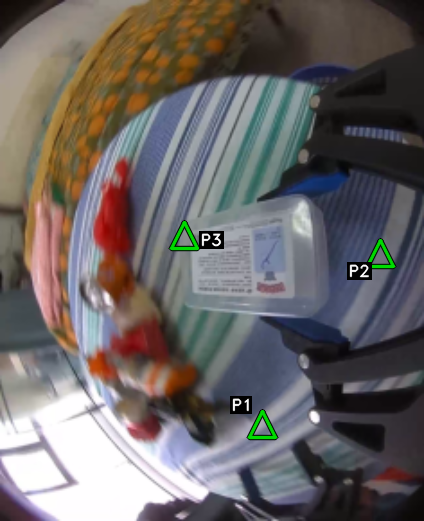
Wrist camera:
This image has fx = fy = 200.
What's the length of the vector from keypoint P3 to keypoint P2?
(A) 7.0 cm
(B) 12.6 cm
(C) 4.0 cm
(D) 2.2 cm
(B)
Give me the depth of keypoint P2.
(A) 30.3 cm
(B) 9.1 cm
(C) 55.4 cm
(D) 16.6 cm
(B)
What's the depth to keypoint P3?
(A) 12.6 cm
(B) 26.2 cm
(A)
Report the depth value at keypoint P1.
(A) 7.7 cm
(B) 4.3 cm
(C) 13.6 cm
(C)
